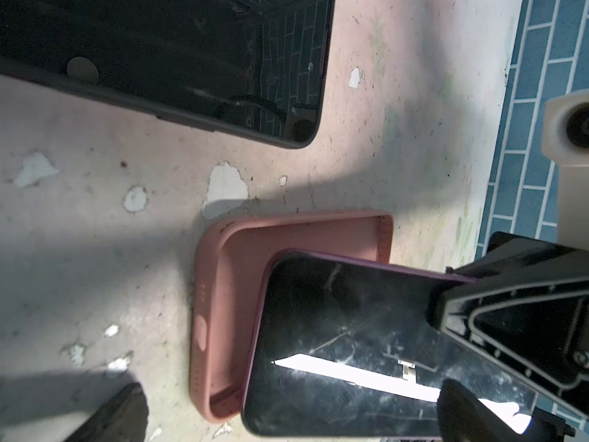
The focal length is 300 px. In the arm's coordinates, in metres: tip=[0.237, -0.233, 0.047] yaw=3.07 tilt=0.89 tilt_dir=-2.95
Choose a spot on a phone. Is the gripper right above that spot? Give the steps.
Phone: at (352, 360)
Where the gripper would land: (217, 346)
Offset right in the image ≈ 0.038 m
Offset up in the image ≈ -0.009 m
Image right, in the arm's axes = (cos(yaw), sin(yaw)) = (cos(3.07), sin(3.07)) = (-0.997, 0.072)
Image up, in the arm's axes = (-sin(yaw), cos(yaw)) = (-0.072, -0.997)
Move = offset right × image right + offset up × image up = 0.038 × (-0.997, 0.072) + (-0.009) × (-0.072, -0.997) = (-0.037, 0.012) m
Goal = tip + move = (0.237, -0.233) + (-0.037, 0.012) = (0.200, -0.221) m
Length of the move = √((-0.037)² + 0.012²) = 0.039 m
Lined up (within 0.02 m)? 0.039 ≥ 0.02, so no
